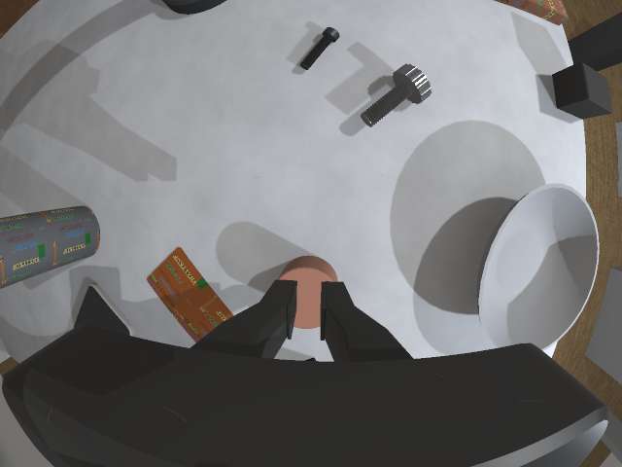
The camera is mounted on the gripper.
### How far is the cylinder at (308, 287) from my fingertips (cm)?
4.5

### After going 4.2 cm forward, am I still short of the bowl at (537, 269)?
yep

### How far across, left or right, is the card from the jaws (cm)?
10.8 to the left

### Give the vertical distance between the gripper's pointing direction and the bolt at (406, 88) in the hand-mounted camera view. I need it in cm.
12.2 up

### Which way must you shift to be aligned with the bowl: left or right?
right

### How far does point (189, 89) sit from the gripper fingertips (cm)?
18.8

